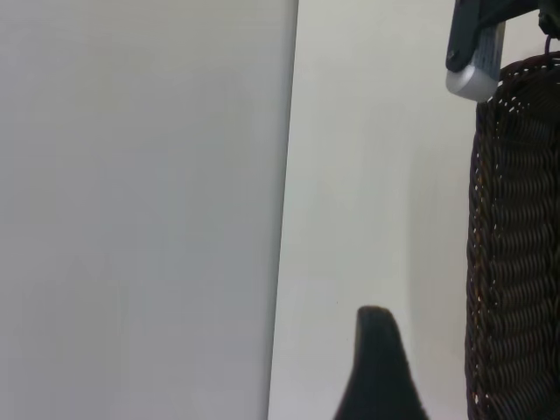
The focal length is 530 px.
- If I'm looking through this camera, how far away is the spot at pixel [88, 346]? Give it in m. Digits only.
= 0.551
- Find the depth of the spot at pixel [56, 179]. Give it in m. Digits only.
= 0.523
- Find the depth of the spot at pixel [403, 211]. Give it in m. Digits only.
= 0.556
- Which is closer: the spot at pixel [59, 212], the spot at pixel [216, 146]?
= spot at pixel [59, 212]
